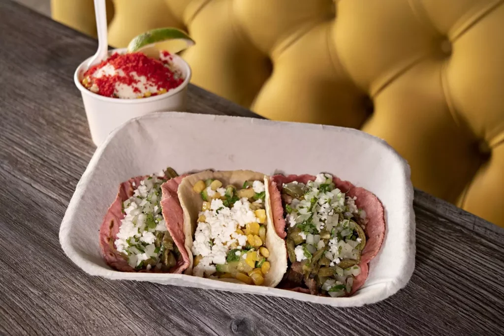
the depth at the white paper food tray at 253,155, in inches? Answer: 18.7
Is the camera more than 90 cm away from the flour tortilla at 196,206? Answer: No.
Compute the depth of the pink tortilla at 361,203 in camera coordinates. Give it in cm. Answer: 45.9
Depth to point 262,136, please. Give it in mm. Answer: 465
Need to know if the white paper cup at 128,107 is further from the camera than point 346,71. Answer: No.
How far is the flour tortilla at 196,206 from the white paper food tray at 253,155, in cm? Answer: 5.4
